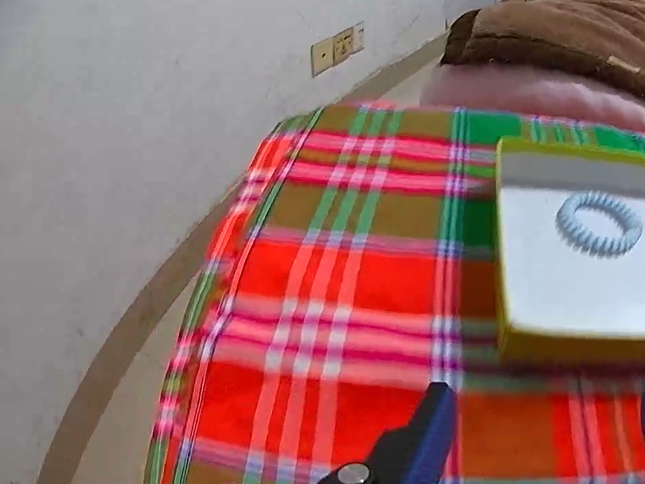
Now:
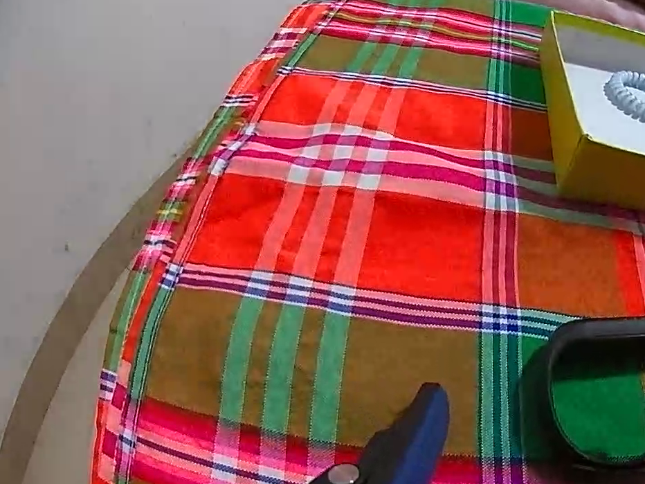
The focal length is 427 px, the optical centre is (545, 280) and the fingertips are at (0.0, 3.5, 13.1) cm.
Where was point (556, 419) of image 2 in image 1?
out of view
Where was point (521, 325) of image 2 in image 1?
out of view
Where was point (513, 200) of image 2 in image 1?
[457, 373]
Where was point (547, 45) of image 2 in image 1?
[496, 178]
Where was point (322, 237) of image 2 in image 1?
[299, 421]
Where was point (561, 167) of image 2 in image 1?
[500, 340]
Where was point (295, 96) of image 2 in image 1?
[264, 265]
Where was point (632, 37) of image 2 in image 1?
[587, 153]
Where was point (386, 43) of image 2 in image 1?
[345, 190]
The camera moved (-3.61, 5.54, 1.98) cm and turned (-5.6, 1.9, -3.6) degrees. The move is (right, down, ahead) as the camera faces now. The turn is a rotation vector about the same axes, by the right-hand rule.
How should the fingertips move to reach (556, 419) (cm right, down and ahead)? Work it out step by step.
Match in image 1: out of view, so can't triangulate
Depth by eye ≈ 12.3 cm
Right of the camera ≈ 0.3 cm
Down from the camera ≈ 4.2 cm
From the fingertips = (right, down, depth) - fingertips = (0.3, 4.2, 12.3) - (0.0, 3.5, 13.1) = (0.3, 0.7, -0.8) cm
Between the fingers? yes
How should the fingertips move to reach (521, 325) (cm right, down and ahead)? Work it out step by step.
Match in image 1: out of view, so can't triangulate
Depth by eye ≈ 14.6 cm
Right of the camera = (x - centre x) · depth / focal length = (521 - 545) · 14.6 / 427 = -0.8 cm
Down from the camera = (y - centre y) · depth / focal length = (325 - 280) · 14.6 / 427 = 1.5 cm
From the fingertips = (right, down, depth) - fingertips = (-0.8, 1.5, 14.6) - (0.0, 3.5, 13.1) = (-0.8, -2.0, 1.5) cm
Between the fingers? no
